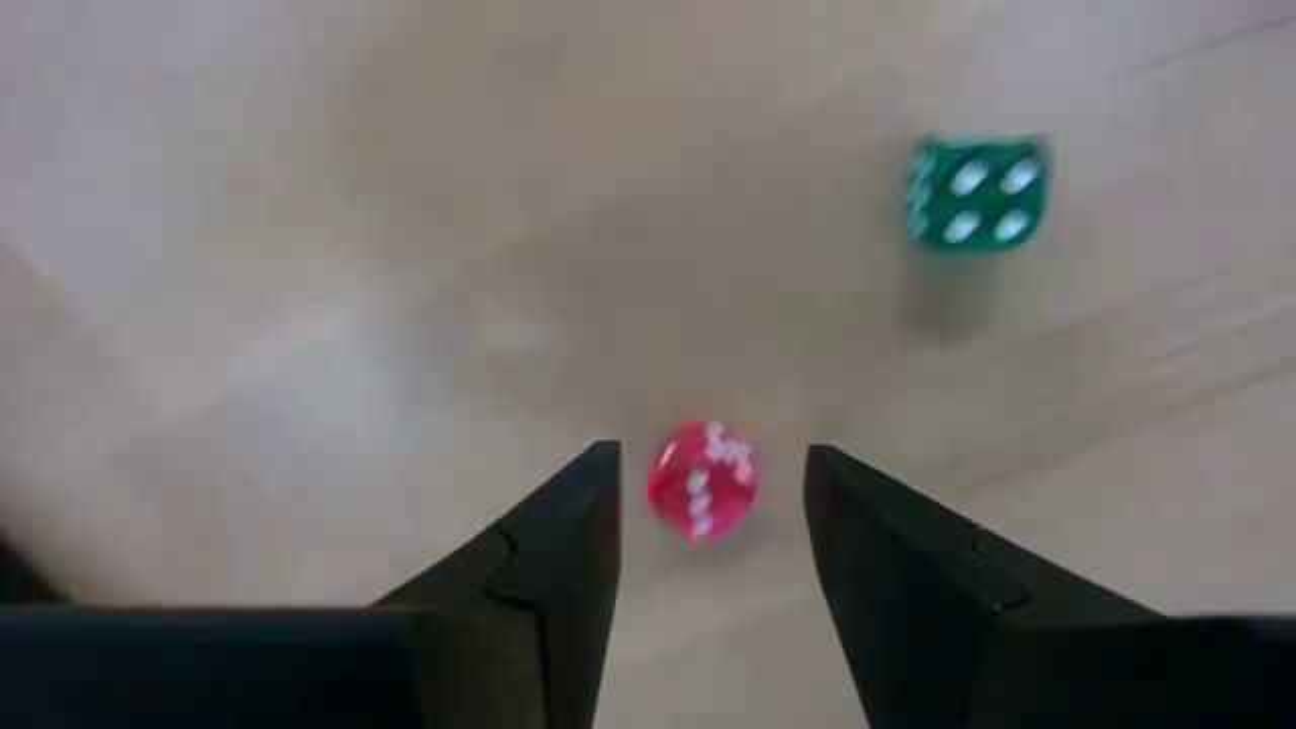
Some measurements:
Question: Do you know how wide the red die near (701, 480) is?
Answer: About 17 millimeters

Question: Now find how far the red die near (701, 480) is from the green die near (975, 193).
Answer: About 55 millimeters

